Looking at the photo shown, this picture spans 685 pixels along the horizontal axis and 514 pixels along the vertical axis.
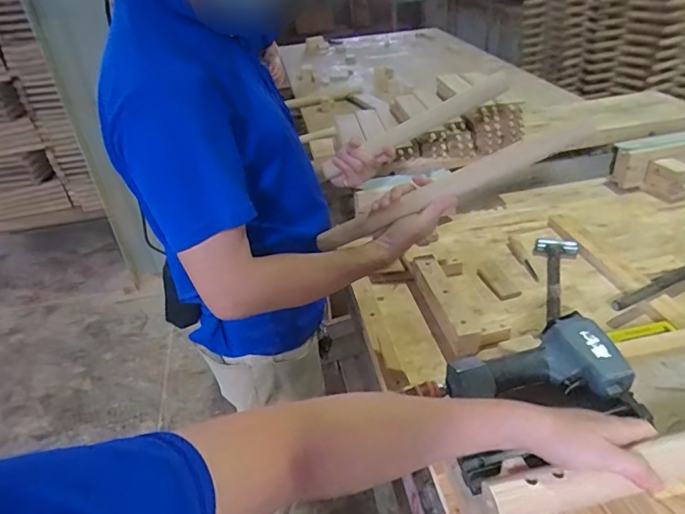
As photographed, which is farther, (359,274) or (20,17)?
(20,17)

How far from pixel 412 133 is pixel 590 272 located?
47.0cm

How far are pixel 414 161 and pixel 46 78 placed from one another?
4.779 ft

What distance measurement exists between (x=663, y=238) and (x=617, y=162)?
0.904 ft

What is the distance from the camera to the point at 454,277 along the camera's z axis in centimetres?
103.1

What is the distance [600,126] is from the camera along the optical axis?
1.37 m

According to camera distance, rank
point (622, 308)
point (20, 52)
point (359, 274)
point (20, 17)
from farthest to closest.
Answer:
point (20, 52), point (20, 17), point (622, 308), point (359, 274)

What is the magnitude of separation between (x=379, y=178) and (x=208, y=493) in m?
1.03

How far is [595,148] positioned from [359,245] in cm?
95.6

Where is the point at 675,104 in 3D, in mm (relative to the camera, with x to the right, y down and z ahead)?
(955, -435, 1381)

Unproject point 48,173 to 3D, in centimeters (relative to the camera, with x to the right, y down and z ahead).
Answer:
(-139.7, -39.4, 229.2)

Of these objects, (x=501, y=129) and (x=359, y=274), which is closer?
(x=359, y=274)

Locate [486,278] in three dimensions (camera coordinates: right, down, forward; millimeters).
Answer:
(306, 46, 1021)

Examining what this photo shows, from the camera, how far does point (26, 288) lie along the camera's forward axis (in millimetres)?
2262

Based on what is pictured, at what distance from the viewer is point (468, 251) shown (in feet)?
3.65

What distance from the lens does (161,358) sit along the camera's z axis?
6.556 feet

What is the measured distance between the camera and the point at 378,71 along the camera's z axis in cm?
214.1

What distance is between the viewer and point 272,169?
2.431 ft

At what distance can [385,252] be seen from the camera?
74.6 centimetres

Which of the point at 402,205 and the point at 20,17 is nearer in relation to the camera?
the point at 402,205

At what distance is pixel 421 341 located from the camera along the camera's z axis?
0.91 metres

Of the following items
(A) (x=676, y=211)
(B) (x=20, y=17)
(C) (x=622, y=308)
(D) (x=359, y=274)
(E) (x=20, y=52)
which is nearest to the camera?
(D) (x=359, y=274)

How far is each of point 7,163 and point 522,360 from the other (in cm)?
249.2
